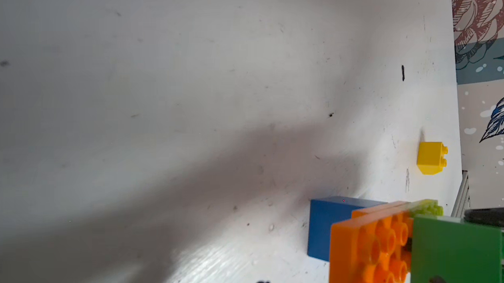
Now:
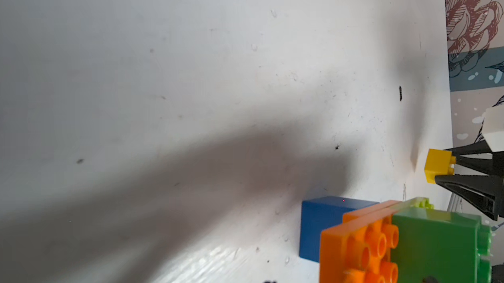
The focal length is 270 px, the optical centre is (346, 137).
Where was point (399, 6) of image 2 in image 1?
out of view
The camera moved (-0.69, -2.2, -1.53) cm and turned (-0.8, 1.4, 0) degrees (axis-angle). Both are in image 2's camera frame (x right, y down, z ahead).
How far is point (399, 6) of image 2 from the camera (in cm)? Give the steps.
Match in image 1: out of view, so can't triangulate
Estimated depth: about 31.5 cm
